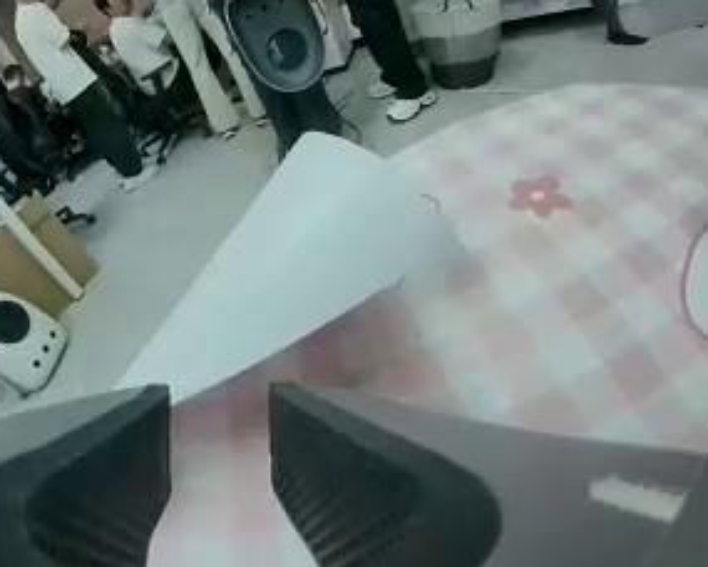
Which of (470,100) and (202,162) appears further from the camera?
(202,162)

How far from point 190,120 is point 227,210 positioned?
141.5 centimetres

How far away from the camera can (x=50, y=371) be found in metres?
1.129

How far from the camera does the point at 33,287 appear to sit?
4.026 ft

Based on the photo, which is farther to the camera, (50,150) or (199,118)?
(199,118)

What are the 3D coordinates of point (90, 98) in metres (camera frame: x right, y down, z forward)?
(-1.549, -1.115, 1.692)

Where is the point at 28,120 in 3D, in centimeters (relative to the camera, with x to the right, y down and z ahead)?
(-181.5, -89.8, 144.6)

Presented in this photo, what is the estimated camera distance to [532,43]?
1.970 m

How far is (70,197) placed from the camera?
92.65 inches

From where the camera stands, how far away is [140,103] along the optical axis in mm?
2078

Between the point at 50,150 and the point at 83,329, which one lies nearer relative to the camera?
the point at 83,329

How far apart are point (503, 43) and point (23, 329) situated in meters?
2.868

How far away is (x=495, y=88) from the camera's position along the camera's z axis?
69.06 inches

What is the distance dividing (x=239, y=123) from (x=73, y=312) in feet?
5.492

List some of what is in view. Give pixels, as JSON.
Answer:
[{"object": "cloth", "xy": [607, 247]}]

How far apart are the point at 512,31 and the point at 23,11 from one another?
10.213 feet

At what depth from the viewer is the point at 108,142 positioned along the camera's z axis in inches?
74.09

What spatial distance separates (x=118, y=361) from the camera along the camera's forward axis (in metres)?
1.168
